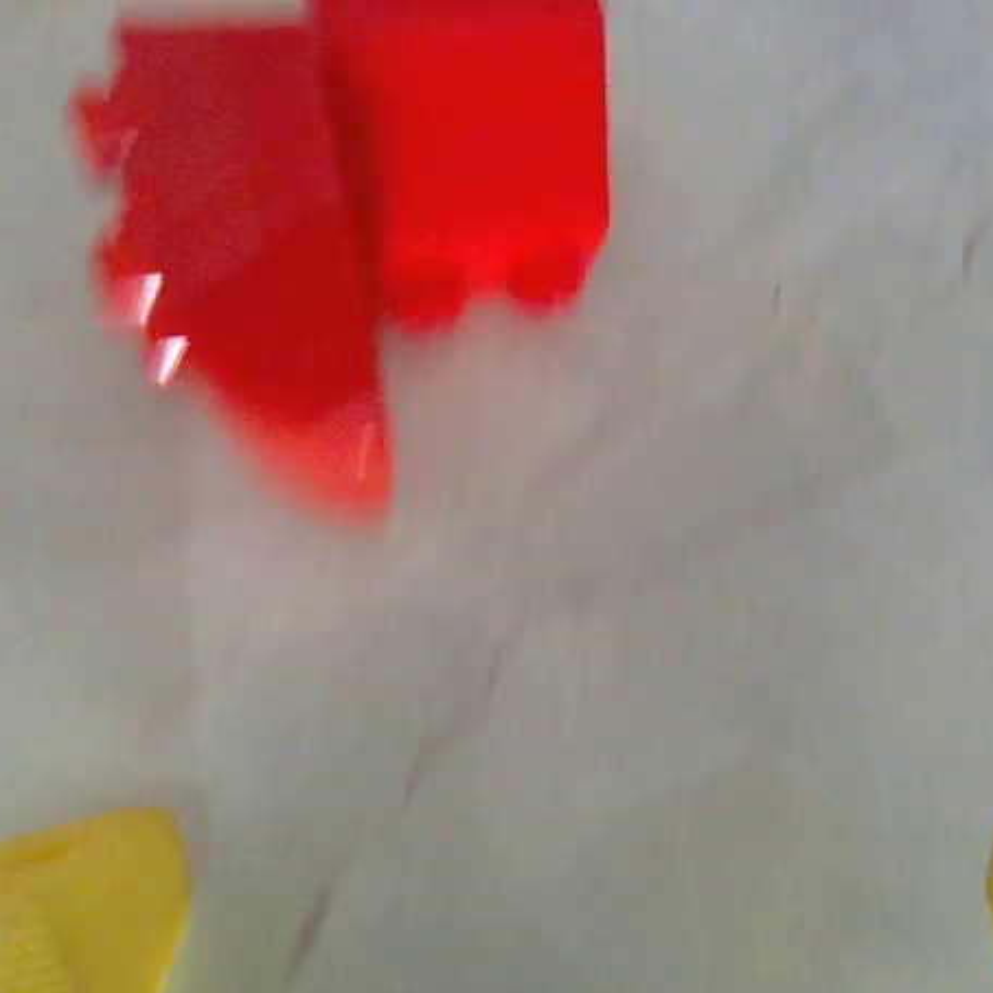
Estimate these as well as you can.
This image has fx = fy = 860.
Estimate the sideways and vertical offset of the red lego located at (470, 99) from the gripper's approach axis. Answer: left by 13 mm and up by 74 mm
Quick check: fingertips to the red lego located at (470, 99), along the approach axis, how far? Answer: 42 mm
